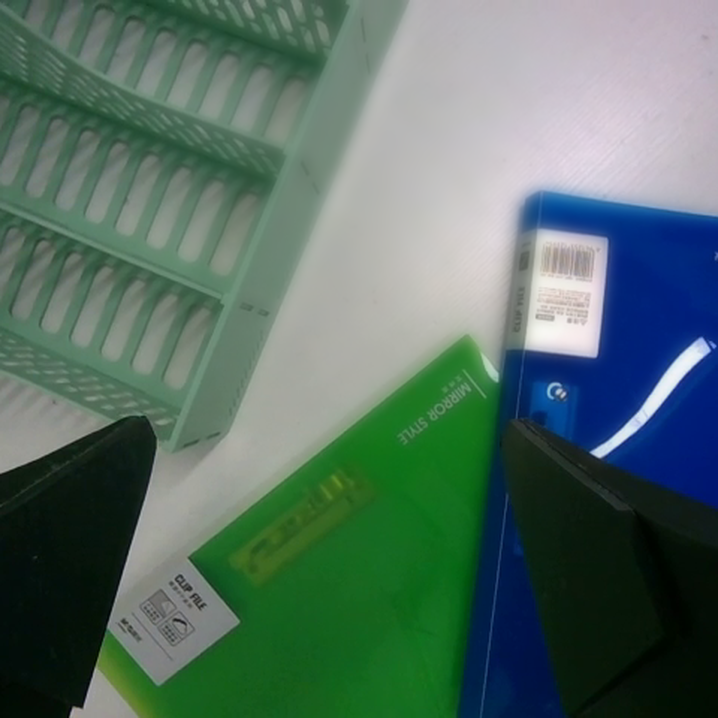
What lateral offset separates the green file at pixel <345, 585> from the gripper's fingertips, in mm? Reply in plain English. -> The arm's lateral step to align the jaws with the green file at pixel <345, 585> is 4 mm right.
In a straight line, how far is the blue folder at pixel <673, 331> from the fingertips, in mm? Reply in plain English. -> The blue folder at pixel <673, 331> sits 263 mm from the gripper's fingertips.
